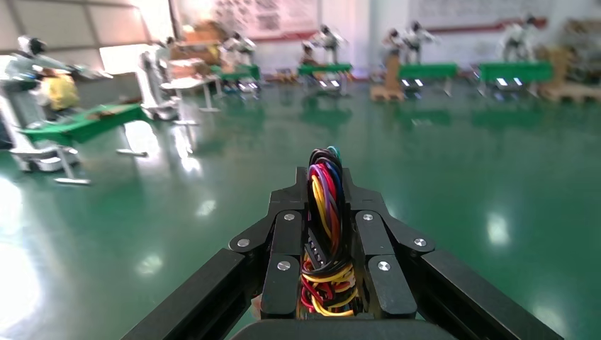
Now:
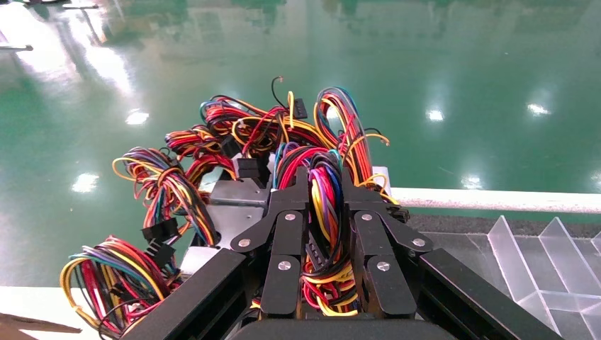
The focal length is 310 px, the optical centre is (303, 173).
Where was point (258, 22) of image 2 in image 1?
[321, 136]
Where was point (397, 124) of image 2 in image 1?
[450, 239]
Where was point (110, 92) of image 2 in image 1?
[193, 192]
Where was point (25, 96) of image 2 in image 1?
[134, 193]
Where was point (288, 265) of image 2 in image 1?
on the gripper
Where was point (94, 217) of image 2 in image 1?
hidden
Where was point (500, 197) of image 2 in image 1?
out of view
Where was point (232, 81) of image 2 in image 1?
hidden
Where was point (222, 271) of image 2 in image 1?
on the gripper
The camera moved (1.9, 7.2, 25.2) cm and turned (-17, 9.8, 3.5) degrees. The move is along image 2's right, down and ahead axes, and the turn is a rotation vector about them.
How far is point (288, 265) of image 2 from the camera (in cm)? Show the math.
In image 1: it moves with the camera, so can't triangulate
Depth ≈ 8.9 cm
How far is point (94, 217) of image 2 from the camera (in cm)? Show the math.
In image 1: hidden, so can't triangulate
Depth ≈ 158.2 cm
